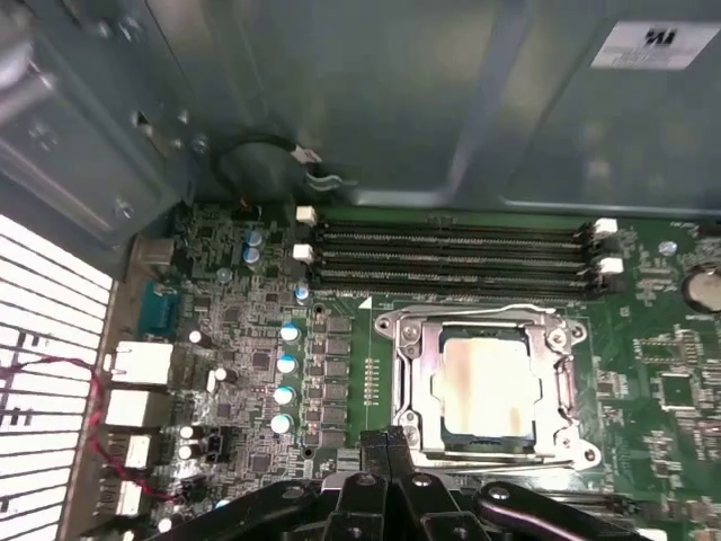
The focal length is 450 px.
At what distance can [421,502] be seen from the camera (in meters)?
0.100

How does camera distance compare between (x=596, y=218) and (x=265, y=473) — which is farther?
(x=596, y=218)

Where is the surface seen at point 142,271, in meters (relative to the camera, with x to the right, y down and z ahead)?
(-0.100, -0.002, 0.207)

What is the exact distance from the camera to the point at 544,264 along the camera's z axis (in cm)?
22.5

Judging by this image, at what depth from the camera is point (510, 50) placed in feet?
0.455

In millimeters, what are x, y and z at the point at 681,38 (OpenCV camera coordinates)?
(96, -70, 131)

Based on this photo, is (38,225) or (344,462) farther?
(344,462)

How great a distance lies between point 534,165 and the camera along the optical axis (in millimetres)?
198

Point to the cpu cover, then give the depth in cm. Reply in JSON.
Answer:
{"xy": [411, 373], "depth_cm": 20.6}

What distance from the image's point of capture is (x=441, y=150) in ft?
0.633

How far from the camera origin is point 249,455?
20.0 cm

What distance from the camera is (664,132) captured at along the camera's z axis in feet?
0.565

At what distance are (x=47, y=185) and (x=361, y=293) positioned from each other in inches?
5.34

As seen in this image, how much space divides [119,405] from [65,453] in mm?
24

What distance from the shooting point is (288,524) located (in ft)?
0.331

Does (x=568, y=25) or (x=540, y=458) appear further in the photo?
(x=540, y=458)

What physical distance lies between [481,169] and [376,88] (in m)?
0.070

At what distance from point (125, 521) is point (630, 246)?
269mm
